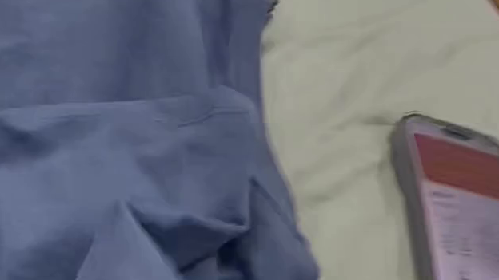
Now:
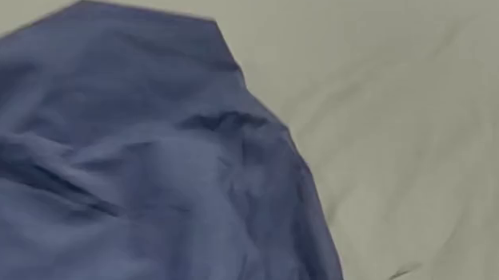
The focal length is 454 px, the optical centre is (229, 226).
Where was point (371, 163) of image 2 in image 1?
out of view
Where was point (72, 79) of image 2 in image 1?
out of view
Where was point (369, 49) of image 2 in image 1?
out of view
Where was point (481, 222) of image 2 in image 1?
out of view
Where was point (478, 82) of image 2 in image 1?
out of view
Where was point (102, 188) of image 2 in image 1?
out of view
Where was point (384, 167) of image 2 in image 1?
out of view
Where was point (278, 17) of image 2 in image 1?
out of view
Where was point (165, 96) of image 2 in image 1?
out of view
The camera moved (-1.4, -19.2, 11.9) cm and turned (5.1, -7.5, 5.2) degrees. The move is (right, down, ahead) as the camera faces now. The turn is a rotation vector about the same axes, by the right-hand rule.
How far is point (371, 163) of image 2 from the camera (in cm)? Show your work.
Match in image 1: out of view, so can't triangulate
Depth by eye ≈ 26.2 cm
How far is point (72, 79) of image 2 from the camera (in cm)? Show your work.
Match in image 1: out of view, so can't triangulate
Depth by eye ≈ 24.6 cm
